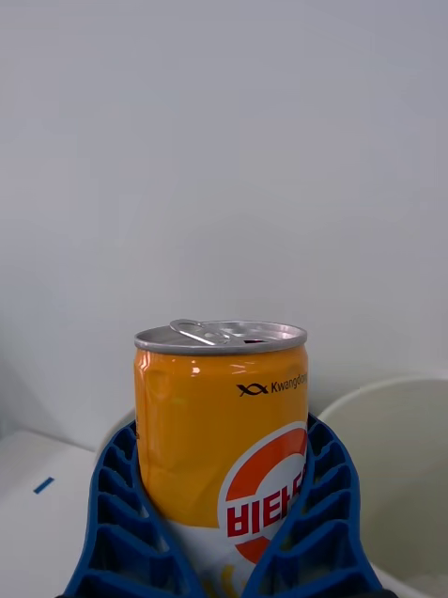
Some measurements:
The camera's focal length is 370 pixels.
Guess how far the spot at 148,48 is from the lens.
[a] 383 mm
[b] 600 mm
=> a
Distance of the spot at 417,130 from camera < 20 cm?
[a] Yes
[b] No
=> b
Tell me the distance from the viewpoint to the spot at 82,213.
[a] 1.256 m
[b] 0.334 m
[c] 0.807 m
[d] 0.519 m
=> d
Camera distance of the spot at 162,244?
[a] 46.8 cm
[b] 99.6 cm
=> a
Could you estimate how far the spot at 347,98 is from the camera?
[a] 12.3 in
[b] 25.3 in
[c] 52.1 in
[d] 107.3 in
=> a
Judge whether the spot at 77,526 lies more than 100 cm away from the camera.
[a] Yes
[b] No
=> b
